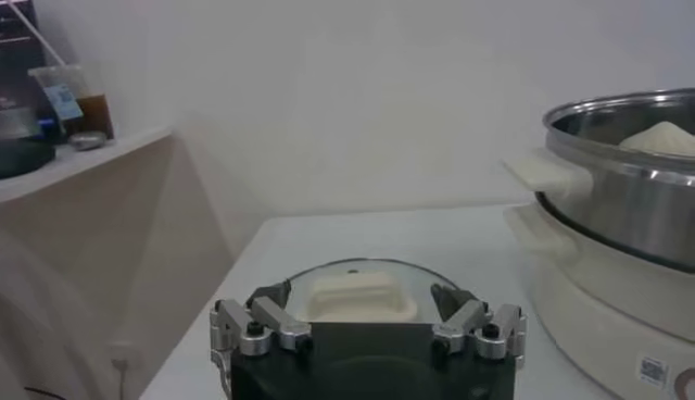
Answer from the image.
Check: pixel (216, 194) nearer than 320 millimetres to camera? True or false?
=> False
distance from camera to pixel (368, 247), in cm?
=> Approximately 58.5 centimetres.
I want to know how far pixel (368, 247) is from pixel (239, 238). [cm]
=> I'd say 33.0 centimetres.
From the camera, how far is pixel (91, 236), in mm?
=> 817 millimetres from the camera.
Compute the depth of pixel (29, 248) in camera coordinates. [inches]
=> About 33.5 inches.
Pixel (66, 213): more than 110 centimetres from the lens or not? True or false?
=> False
